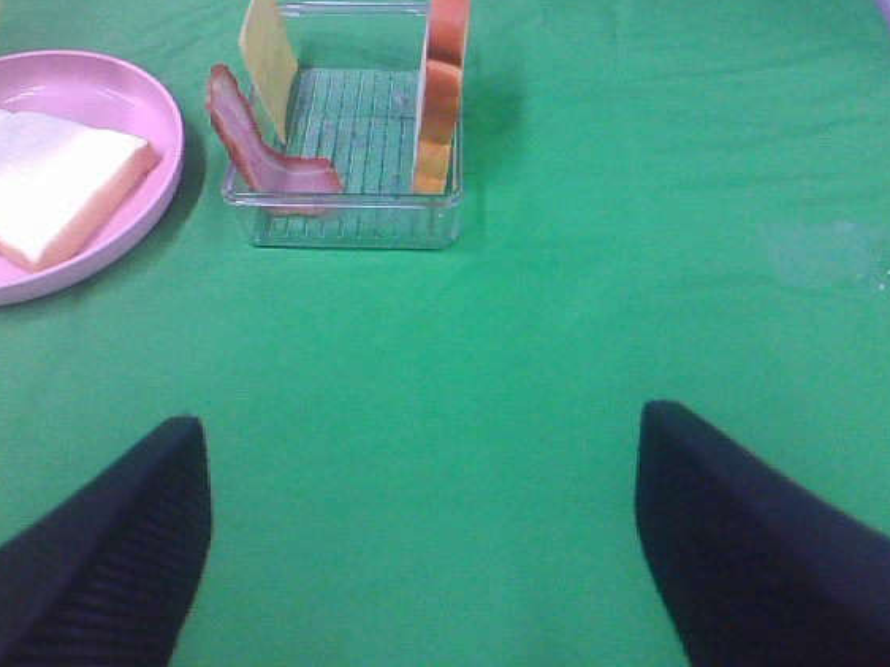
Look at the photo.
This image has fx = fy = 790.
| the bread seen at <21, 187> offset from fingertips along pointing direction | 358 mm. |
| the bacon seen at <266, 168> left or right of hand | Left. |
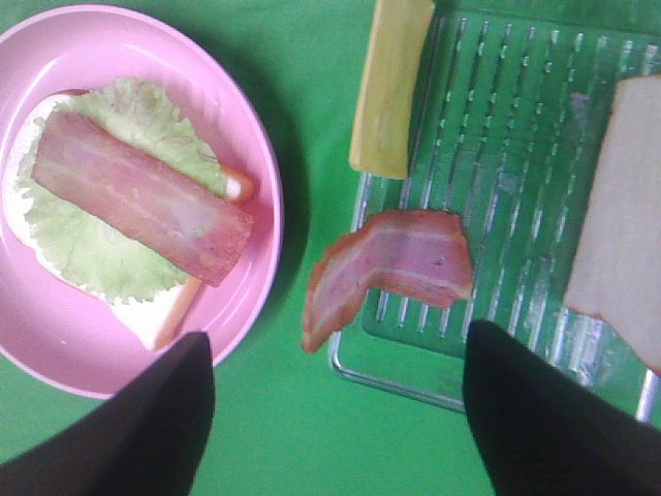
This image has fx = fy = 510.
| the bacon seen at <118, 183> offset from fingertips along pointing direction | 166 mm. |
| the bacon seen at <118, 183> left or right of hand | Left. |
